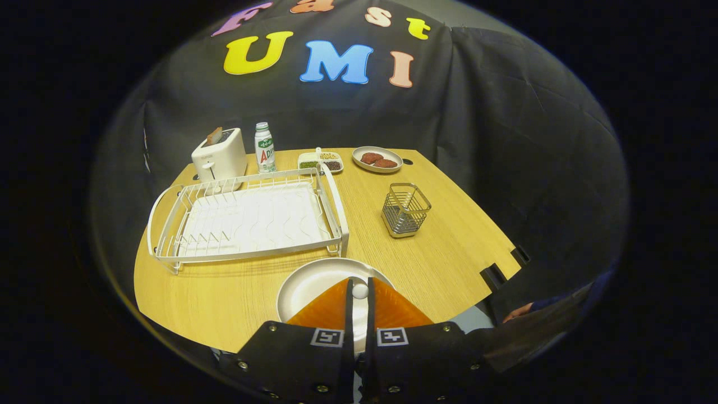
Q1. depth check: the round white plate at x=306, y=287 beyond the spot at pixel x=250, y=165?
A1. No.

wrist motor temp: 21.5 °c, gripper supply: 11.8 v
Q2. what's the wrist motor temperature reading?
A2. the wrist motor is at 21.5 °c.

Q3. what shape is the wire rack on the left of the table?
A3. roughly rectangular

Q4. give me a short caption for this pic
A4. a gripper reaches over a wooden table set with a dish rack, a toaster, a bottle and some dishes, with colourful letters on the dark backdrop.

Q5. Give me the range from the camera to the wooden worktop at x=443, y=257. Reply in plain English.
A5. The estimated depth of the wooden worktop at x=443, y=257 from the camera is 38.9 centimeters.

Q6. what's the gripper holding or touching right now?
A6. looks like the white plate's edge

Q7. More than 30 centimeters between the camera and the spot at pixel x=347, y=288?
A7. No.

